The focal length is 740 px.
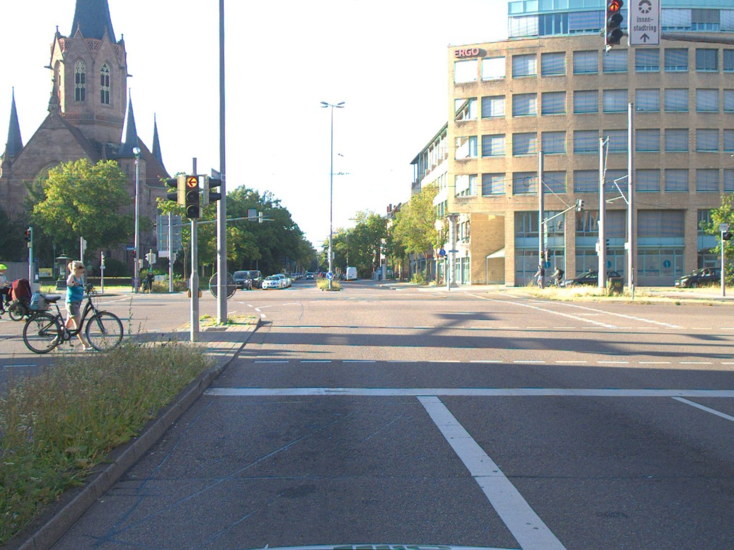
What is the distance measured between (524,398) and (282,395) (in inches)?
113

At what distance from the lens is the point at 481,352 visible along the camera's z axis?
43.3 ft

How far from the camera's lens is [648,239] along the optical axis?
69.3 metres

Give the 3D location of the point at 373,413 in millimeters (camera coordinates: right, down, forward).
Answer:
(69, 1398, 7848)

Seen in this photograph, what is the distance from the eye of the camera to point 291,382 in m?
9.90

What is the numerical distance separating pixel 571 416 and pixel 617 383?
2.51 metres

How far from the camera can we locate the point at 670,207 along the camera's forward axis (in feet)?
225

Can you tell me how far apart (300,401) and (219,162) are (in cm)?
1120

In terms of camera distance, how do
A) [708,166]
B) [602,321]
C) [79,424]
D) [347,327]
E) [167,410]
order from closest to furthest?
[79,424] → [167,410] → [347,327] → [602,321] → [708,166]

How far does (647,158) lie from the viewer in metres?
68.4

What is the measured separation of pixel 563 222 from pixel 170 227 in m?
35.8

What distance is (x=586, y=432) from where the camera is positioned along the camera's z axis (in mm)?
7074

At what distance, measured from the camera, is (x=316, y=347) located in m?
13.8

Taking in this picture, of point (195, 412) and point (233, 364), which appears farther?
point (233, 364)

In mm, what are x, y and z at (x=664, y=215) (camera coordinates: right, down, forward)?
(27540, -5264, 69127)

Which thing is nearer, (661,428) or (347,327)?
(661,428)

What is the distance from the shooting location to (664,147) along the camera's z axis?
68.6 metres

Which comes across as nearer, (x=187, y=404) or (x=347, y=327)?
(x=187, y=404)

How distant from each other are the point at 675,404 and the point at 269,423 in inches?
182

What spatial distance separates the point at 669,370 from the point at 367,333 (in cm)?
690

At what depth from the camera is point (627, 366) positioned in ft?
38.1

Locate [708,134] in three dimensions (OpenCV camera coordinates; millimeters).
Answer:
(31473, -12329, 68901)

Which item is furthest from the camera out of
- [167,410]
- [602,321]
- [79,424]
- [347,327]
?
[602,321]
